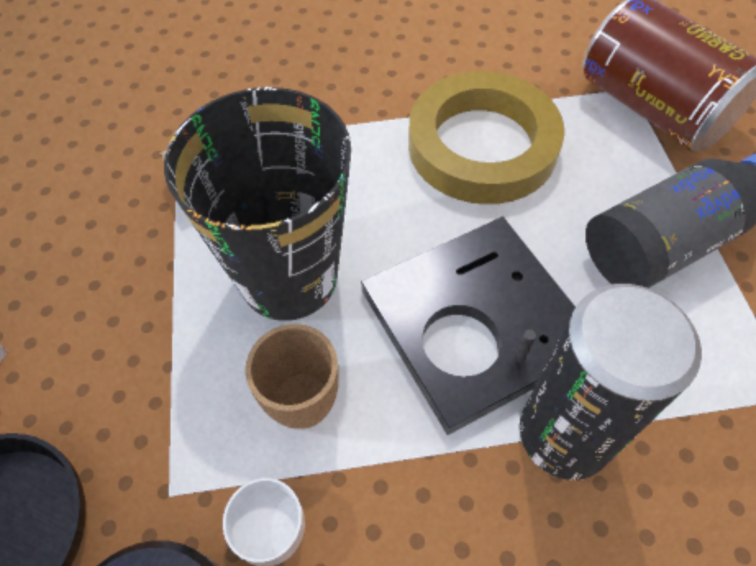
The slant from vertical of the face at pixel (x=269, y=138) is 7 deg.
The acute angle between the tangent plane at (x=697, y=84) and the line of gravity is 44 deg.
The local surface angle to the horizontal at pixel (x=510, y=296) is 0 deg.
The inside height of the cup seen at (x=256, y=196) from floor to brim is 12.3 cm.
